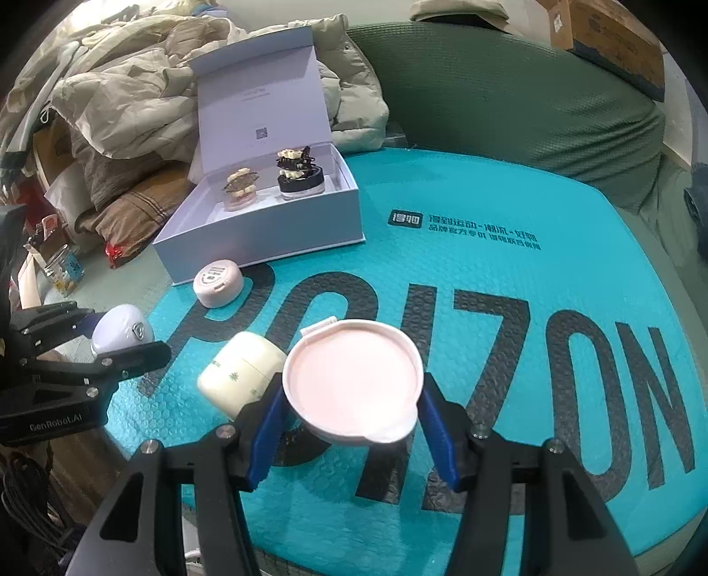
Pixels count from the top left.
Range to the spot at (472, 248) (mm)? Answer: ~259 mm
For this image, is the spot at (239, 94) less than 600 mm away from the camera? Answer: yes
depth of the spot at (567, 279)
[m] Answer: ~0.217 m
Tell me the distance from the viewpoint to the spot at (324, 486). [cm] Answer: ~13.0 cm
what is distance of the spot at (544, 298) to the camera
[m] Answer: ~0.205 m
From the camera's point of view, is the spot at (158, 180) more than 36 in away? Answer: no
